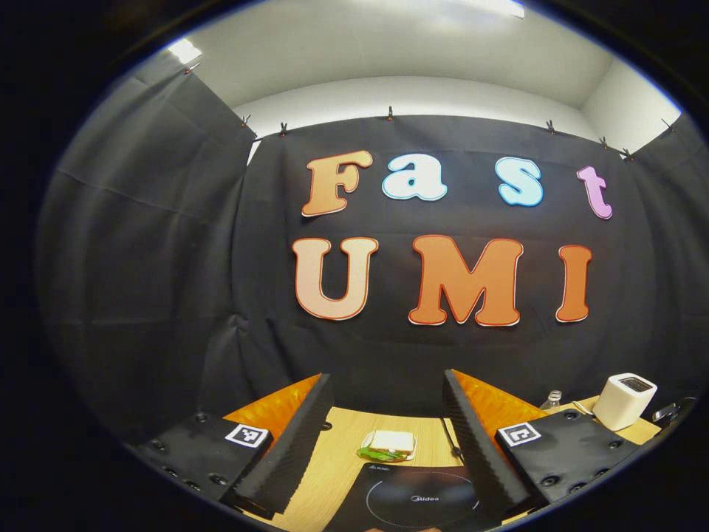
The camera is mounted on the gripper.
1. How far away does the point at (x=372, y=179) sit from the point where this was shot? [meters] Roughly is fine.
Roughly 0.78 meters from the viewpoint.
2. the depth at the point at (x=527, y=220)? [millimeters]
The camera is 582 millimeters from the point at (x=527, y=220).
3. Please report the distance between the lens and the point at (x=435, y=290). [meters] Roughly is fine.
Around 0.66 meters.
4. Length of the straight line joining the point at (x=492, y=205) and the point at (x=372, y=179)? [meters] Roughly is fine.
Best guess: 0.42 meters.
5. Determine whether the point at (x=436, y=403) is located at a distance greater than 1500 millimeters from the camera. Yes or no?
No.
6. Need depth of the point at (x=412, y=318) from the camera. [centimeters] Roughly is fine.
Somewhere near 68 centimeters.
